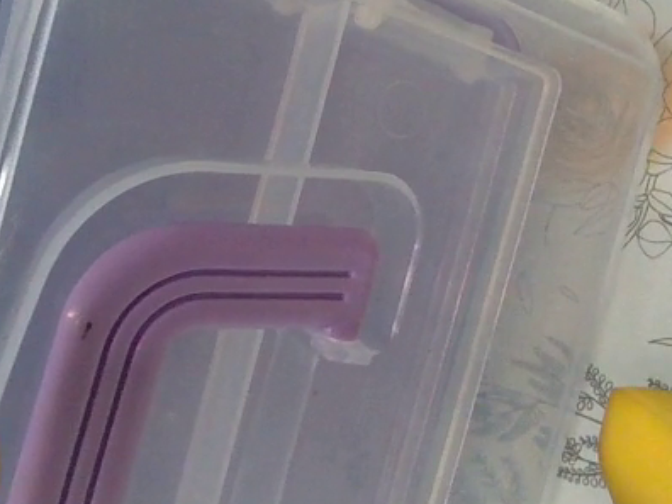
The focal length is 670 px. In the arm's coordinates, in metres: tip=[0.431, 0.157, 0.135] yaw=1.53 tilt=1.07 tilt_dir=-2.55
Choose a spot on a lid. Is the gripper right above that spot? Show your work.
Lid: at (100, 282)
Spot straight below the gripper: (636, 411)
Gap right in the picture ~ -0.027 m
Gap up in the picture ~ 0.022 m
Picture right, in the arm's axes = (cos(yaw), sin(yaw)) = (cos(1.53), sin(1.53)) = (0.041, 0.999)
Picture up, in the arm's axes = (-sin(yaw), cos(yaw)) = (-0.999, 0.041)
Move = gap right * picture right + gap up * picture up = -0.027 * (0.041, 0.999) + 0.022 * (-0.999, 0.041) = (-0.023, -0.026) m
Goal = tip + move = (0.431, 0.157) + (-0.023, -0.026) = (0.408, 0.131) m
Distance to move = sqrt((-0.023)**2 + (-0.026)**2) = 0.035 m
Lined up (within 0.02 m)? 0.035 >= 0.02, so no
